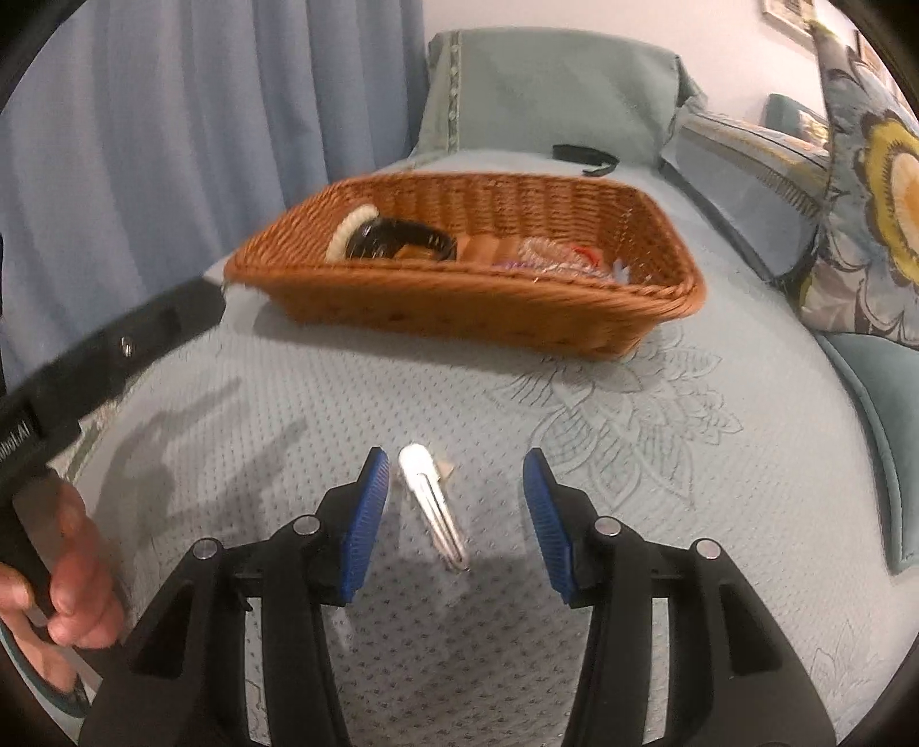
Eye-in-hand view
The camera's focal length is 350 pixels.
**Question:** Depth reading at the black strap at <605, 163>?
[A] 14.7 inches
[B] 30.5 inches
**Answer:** [B] 30.5 inches

